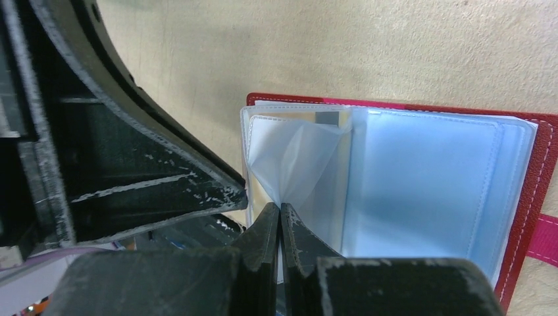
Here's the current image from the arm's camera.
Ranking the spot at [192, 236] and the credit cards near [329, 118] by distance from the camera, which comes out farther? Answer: the spot at [192, 236]
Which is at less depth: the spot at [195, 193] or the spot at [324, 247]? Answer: the spot at [324, 247]
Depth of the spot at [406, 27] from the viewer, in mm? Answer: 127mm
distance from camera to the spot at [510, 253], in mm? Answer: 129mm
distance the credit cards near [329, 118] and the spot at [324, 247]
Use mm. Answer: 74mm
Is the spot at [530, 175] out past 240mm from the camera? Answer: no
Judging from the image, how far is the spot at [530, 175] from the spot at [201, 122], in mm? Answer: 209mm
